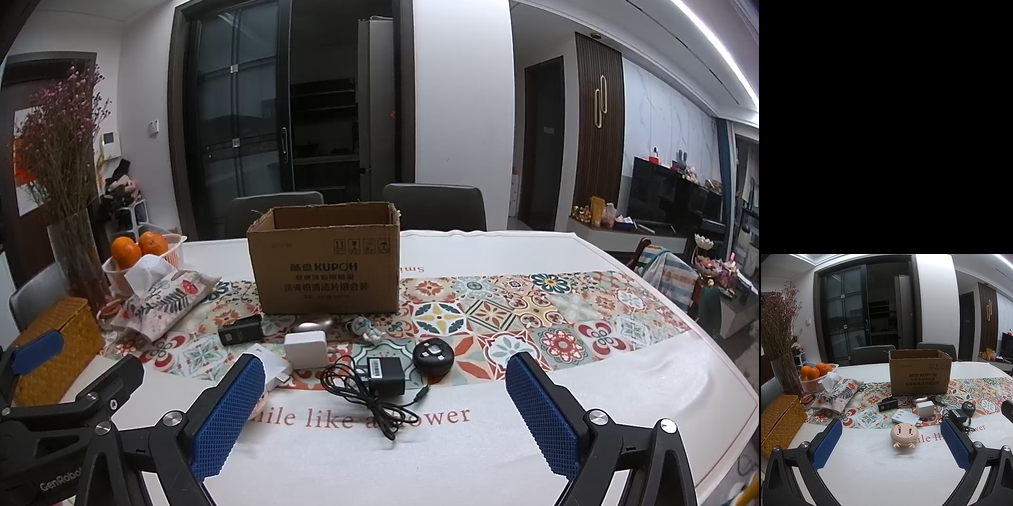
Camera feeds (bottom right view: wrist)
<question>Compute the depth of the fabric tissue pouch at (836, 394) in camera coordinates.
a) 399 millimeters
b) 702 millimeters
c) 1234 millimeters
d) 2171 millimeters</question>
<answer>a)</answer>
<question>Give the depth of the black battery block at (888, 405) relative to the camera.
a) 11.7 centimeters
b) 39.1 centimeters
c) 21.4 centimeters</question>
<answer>b)</answer>
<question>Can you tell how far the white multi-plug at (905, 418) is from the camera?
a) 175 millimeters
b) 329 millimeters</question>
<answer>b)</answer>
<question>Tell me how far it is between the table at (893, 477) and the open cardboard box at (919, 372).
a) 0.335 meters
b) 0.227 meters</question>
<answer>a)</answer>
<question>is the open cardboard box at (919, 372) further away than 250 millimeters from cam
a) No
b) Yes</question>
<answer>b)</answer>
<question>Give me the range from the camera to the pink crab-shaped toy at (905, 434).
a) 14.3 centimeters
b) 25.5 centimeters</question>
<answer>b)</answer>
